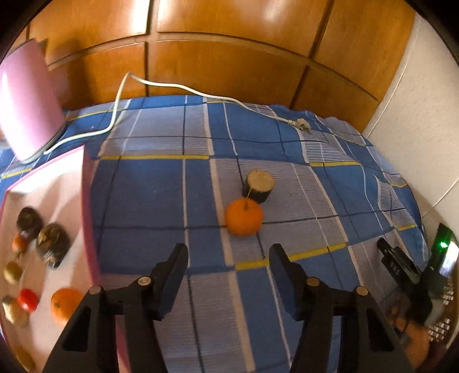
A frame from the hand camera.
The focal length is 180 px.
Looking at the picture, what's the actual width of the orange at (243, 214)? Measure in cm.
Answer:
3.6 centimeters
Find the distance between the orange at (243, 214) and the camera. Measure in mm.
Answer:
163 millimeters
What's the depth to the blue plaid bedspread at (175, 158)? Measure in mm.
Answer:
228 millimeters
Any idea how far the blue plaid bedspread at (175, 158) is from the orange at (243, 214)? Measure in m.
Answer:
0.128 meters
